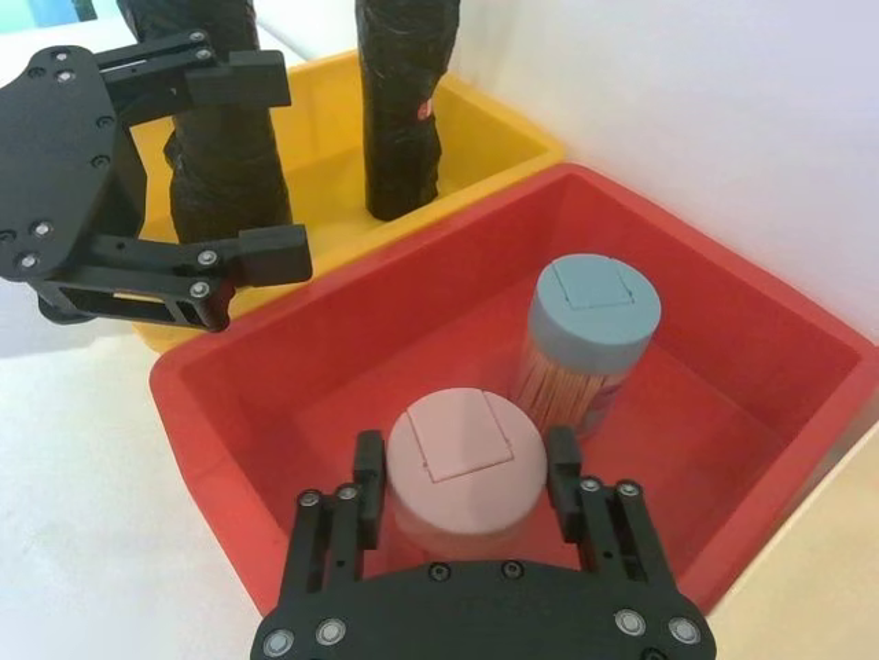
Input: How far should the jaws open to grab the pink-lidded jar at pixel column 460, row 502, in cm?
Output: 4.3 cm
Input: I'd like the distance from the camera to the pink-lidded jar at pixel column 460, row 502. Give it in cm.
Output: 13.9 cm
